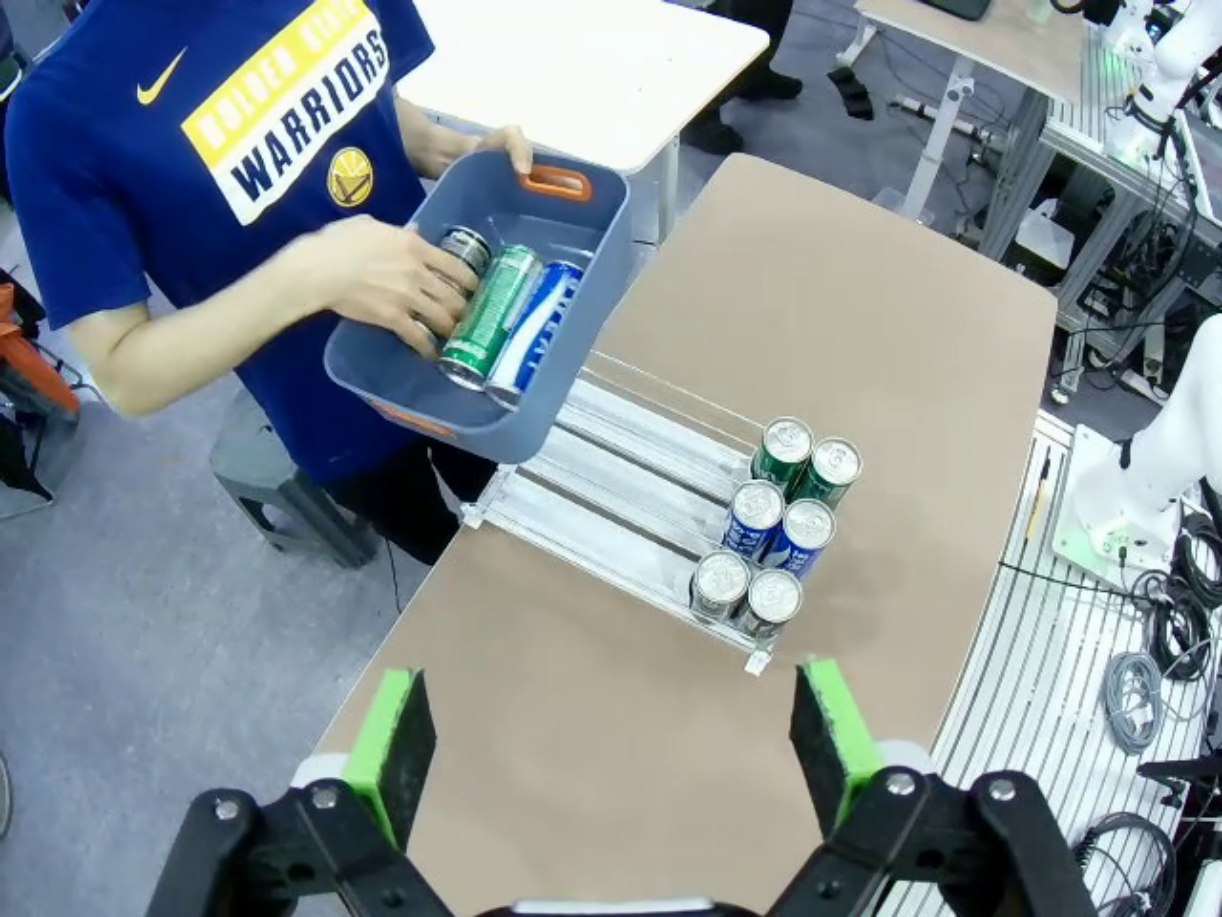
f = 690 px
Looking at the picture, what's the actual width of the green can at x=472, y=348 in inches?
1.7 inches.

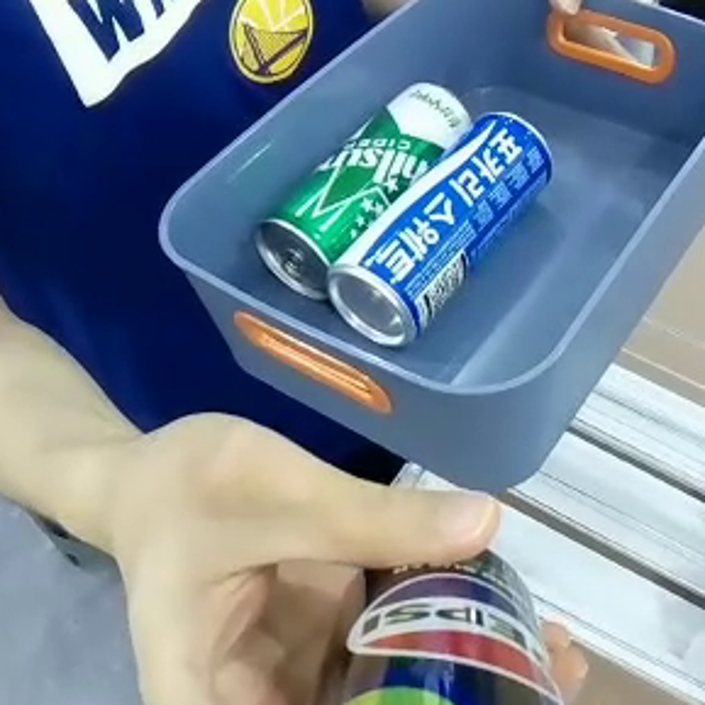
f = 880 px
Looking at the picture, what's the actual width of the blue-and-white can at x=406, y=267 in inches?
1.9 inches.

